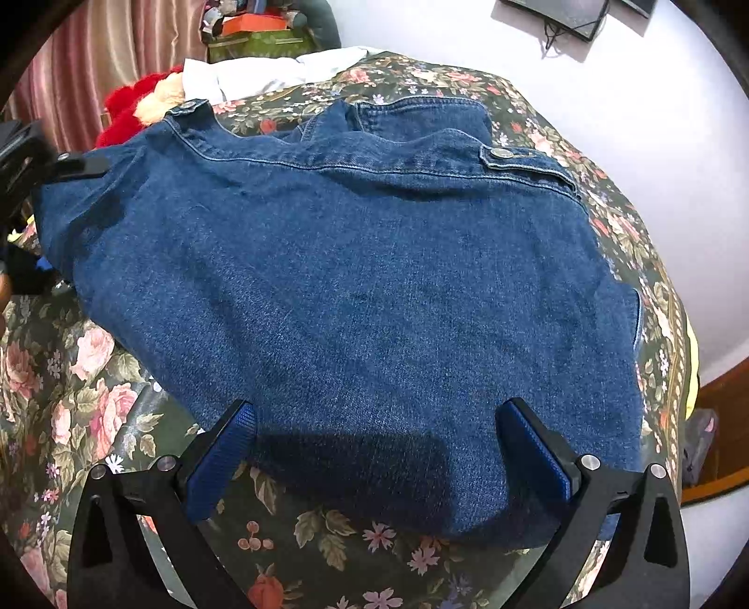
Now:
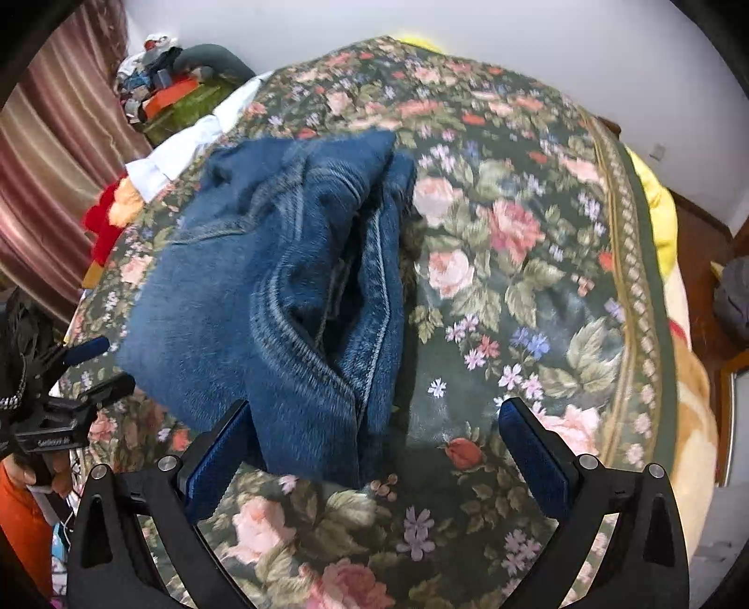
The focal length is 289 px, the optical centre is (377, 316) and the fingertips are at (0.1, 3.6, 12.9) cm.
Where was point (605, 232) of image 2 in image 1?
[666, 391]
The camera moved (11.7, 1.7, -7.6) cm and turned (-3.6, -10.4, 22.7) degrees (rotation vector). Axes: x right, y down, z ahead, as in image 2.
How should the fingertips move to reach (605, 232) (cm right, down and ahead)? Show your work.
Match in image 1: (666, 391)
Lens distortion: too large to triangulate
Depth by eye ≈ 18.7 cm
Right of the camera ≈ 20.0 cm
Down from the camera ≈ -7.4 cm
Offset = (right, down, depth) - fingertips = (20.0, -7.4, 18.7) - (0.1, 3.6, 12.9) = (19.9, -11.0, 5.8) cm
Would closing now pinch that exact spot? no
